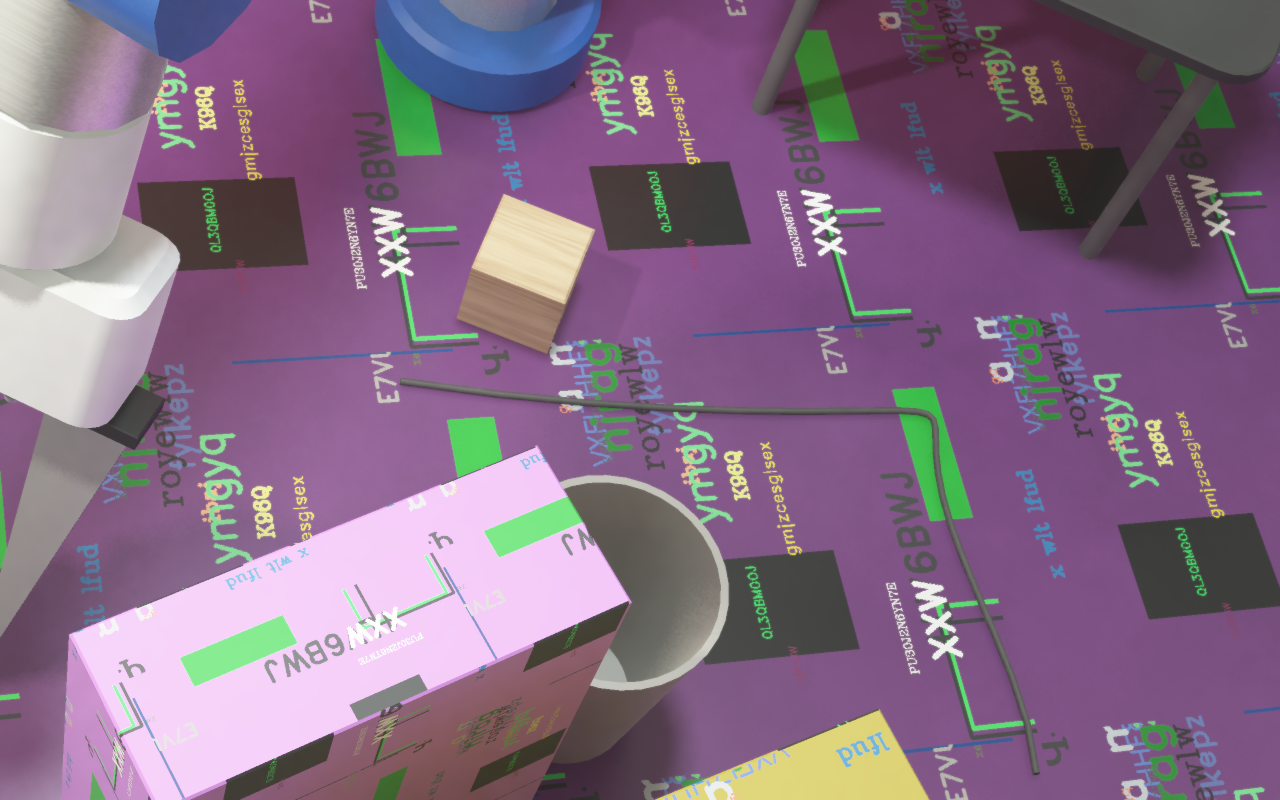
Between the block near [525, 273] and the spot at pixel [627, 683], the one that lies farther from the camera is the block near [525, 273].
In this image, the depth of the spot at pixel [191, 207] is roughly 39.8 inches.
A straight line from the block near [525, 273] to the spot at pixel [191, 207] would be 5.9 inches long.
The spot at pixel [438, 739] is at a depth of 28.9 inches.
Relative to the camera, the spot at pixel [1047, 458] sits at a depth of 41.1 inches.
